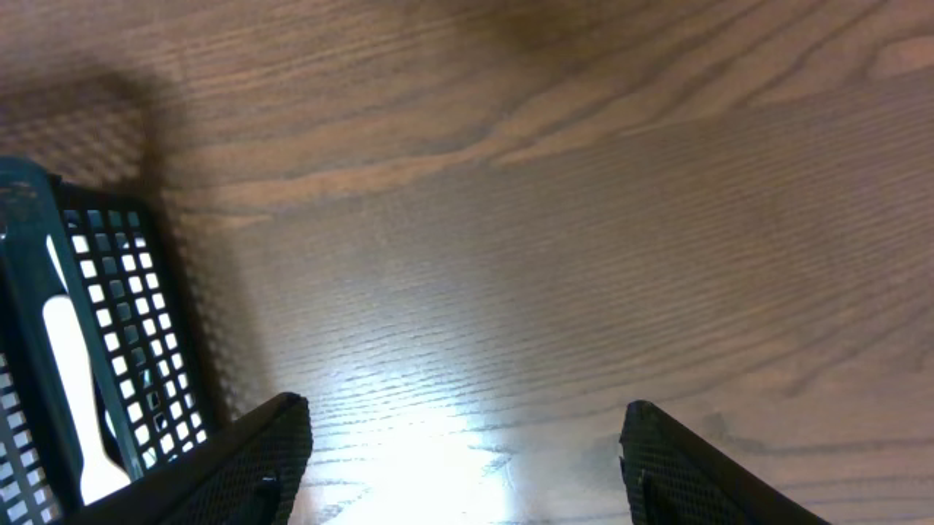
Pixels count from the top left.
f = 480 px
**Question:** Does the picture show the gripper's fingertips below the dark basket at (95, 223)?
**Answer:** Yes.

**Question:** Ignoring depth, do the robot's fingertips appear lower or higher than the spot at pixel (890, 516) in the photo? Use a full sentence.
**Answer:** The robot's fingertips are higher in the photo.

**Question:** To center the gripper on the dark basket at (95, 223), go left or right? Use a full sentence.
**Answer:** The dark basket at (95, 223) lies to the gripper's left.

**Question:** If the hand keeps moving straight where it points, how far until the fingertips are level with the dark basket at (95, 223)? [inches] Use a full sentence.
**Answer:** Looking down the gripper's axis, the fingertips are behind the dark basket at (95, 223) by 5.9 inches.

